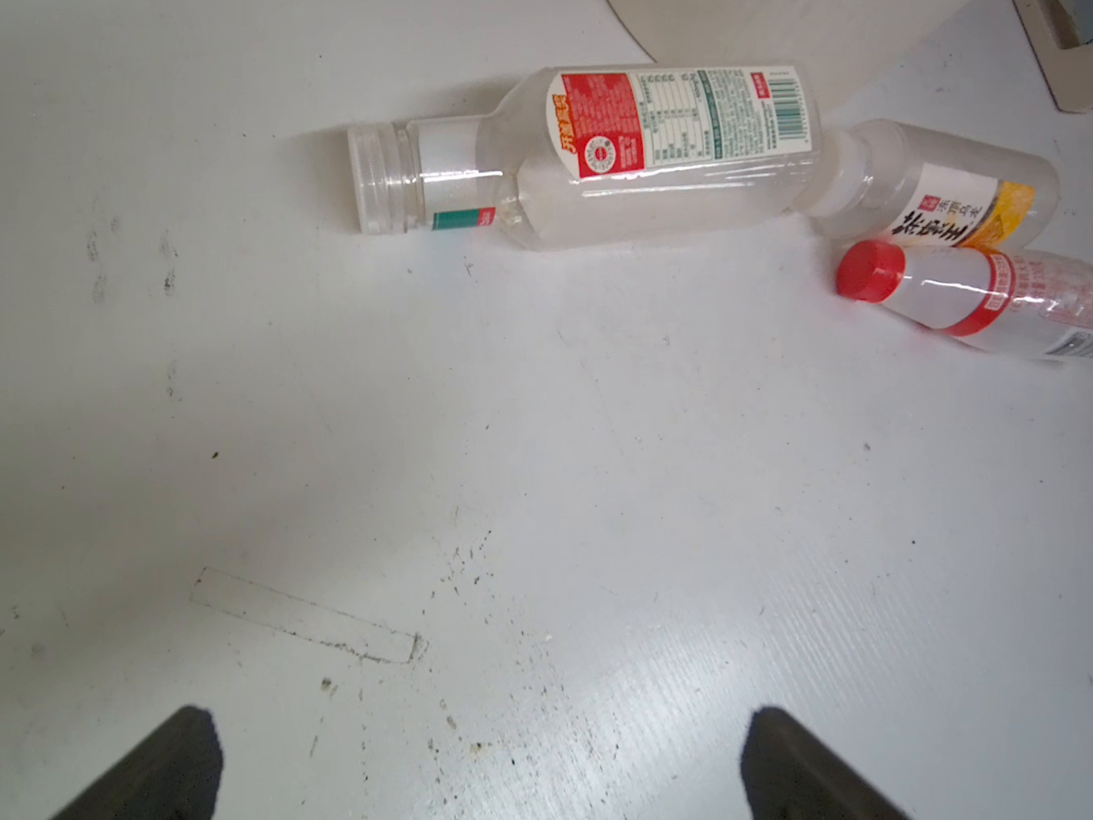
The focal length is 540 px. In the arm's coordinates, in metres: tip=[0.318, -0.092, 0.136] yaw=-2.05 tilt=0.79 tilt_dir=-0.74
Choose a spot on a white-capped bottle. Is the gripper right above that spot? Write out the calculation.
White-capped bottle: at (906, 185)
Spot straight below the gripper: (396, 670)
Gap right in the picture ≈ 0.245 m
Gap up in the picture ≈ 0.213 m
Picture right, in the arm's axes = (cos(yaw), sin(yaw)) = (cos(-2.05), sin(-2.05)) = (-0.461, -0.887)
Picture up, in the arm's axes = (-sin(yaw), cos(yaw)) = (0.887, -0.461)
Move = gap right · picture right + gap up · picture up = 0.245 · (-0.461, -0.887) + 0.213 · (0.887, -0.461) = (0.076, -0.316) m
Target = tip + move = (0.318, -0.092) + (0.076, -0.316) = (0.394, -0.408) m
Length of the move = √(0.076² + (-0.316)²) = 0.325 m
Lined up (within 0.02 m)? 0.325 ≥ 0.02, so no
